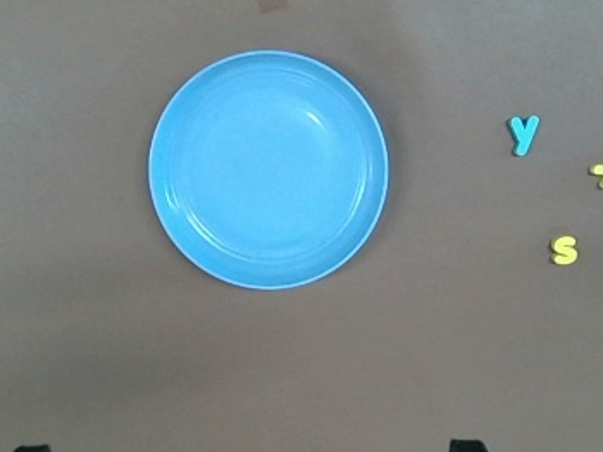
The blue plate near (269,147) measures 0.198 m across.
